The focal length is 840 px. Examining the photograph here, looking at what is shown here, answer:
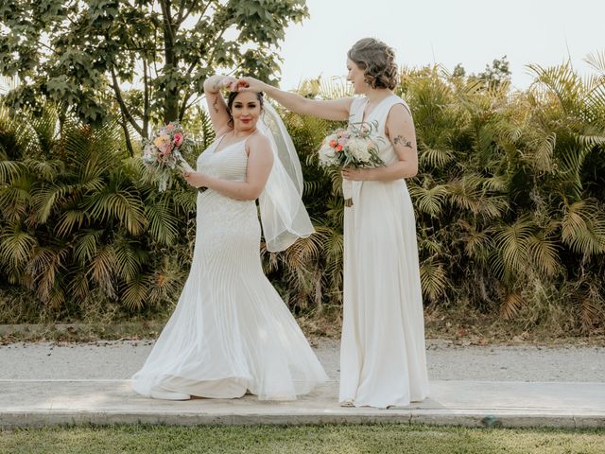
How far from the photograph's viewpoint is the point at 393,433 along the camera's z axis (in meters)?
5.12

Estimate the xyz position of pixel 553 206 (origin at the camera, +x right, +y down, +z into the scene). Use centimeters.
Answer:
(316, -26, 1050)

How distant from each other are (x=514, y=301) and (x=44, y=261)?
19.5 ft

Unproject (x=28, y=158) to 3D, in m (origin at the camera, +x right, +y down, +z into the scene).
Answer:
(-3.61, -0.90, 11.02)

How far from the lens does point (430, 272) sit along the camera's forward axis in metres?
10.4

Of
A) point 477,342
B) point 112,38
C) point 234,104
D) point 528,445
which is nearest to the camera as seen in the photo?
point 528,445

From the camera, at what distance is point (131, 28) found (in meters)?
11.7

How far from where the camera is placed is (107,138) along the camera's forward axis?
1124 centimetres

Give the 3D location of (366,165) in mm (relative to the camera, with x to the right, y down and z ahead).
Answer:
(410, -398, 5371)

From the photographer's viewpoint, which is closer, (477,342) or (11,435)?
(11,435)

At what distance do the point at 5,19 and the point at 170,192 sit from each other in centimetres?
301

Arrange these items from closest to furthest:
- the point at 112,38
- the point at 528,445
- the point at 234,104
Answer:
the point at 528,445
the point at 234,104
the point at 112,38

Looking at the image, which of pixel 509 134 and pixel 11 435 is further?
pixel 509 134

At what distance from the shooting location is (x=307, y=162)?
35.1 feet

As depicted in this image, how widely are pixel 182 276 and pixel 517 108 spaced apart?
4.96 meters

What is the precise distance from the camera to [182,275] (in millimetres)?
10719

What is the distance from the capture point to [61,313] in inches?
428

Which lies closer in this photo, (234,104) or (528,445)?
(528,445)

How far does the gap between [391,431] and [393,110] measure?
206cm

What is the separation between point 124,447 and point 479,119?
7318 millimetres

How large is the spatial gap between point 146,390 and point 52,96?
553 cm

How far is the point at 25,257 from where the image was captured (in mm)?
10602

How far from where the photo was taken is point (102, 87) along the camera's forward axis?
11180mm
